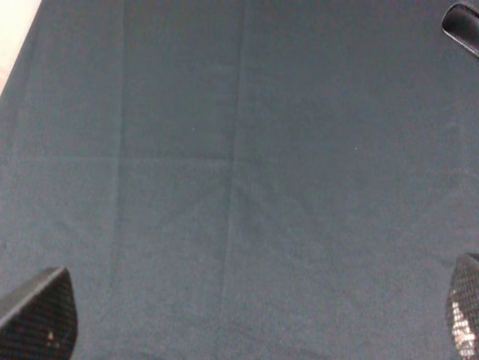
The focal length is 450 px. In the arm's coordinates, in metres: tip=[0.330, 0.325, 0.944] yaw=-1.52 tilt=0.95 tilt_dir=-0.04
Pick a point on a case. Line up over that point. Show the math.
Case: pixel (464, 25)
Spot straight below the gripper: below the image
Error right in the image ~ 0.240 m
Error up in the image ~ 0.328 m
Image right, in the arm's axes = (cos(yaw), sin(yaw)) = (cos(-1.52), sin(-1.52)) = (0.051, -0.999)
Image up, in the arm's axes = (-sin(yaw), cos(yaw)) = (0.999, 0.051)
Move = error right * image right + error up * image up = 0.240 * (0.051, -0.999) + 0.328 * (0.999, 0.051) = (0.340, -0.223) m
Goal = tip + move = (0.330, 0.325) + (0.340, -0.223) = (0.670, 0.102) m
Length of the move = sqrt(0.340**2 + (-0.223)**2) = 0.407 m
Lined up before moving (within 0.02 m)? 0.407 >= 0.02, so no
